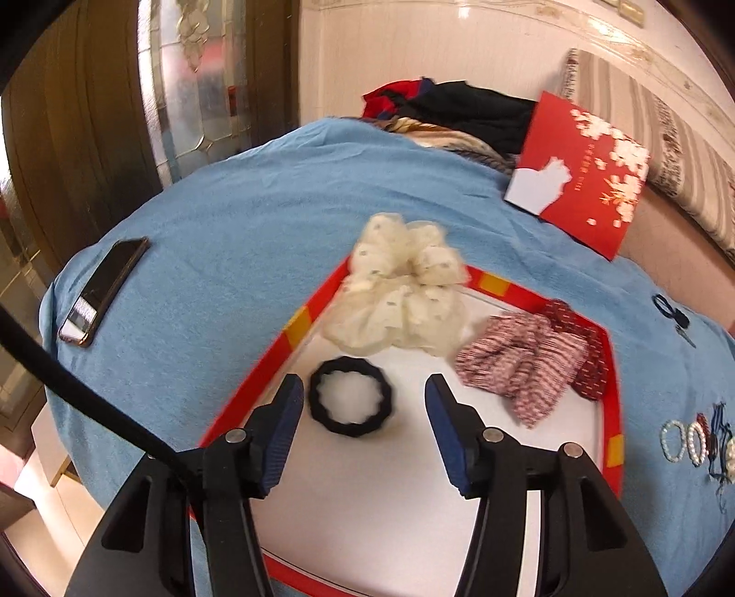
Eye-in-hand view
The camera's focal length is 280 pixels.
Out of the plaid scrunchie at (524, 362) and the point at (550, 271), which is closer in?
plaid scrunchie at (524, 362)

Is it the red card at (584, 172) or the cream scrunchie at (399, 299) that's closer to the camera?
cream scrunchie

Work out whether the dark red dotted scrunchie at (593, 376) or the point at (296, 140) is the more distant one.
point at (296, 140)

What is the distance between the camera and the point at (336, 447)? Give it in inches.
6.1

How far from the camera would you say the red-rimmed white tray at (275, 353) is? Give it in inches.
6.9

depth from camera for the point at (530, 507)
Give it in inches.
5.1

